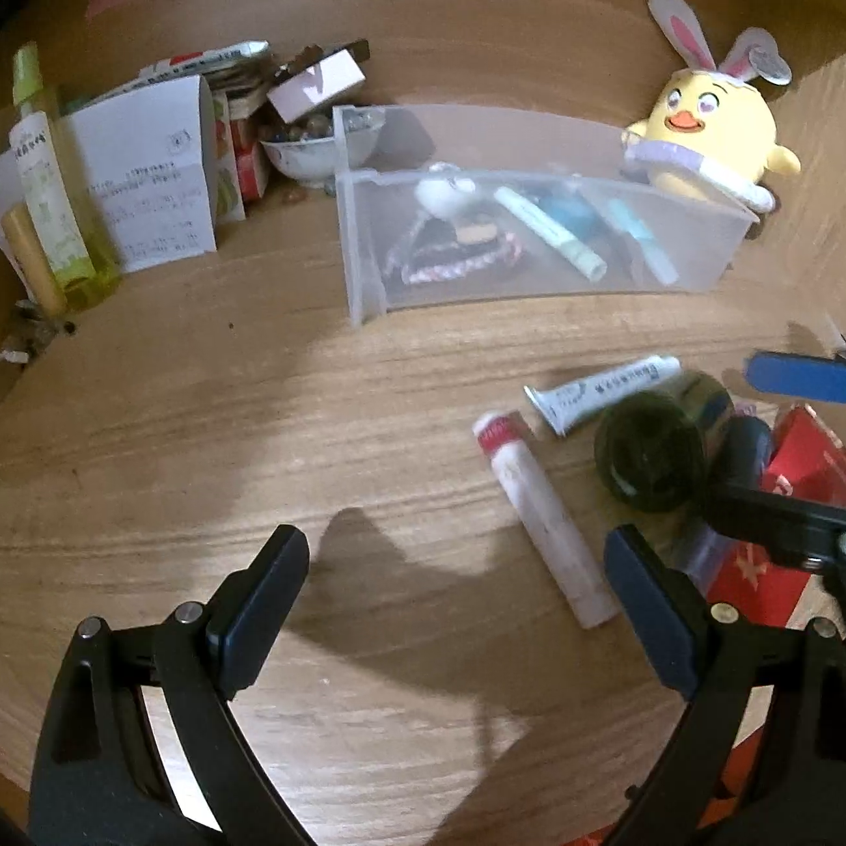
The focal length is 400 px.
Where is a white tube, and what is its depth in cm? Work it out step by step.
Location: (545, 518)
Edges: (525, 529), (563, 507)
Size in the image = sqrt((563 - 525)^2 + (529 - 507)^2) = 44 px
Physical size: about 1.5 cm
Depth = focal length * physical size / size in the image = 400 * 1.5 / 44 = 13.6 cm
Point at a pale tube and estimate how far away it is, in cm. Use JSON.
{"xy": [556, 236], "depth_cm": 17.8}
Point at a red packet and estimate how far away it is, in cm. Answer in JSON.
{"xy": [776, 589], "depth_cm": 11.7}
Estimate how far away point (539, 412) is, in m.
0.168
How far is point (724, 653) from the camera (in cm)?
5.3
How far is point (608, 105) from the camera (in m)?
0.325
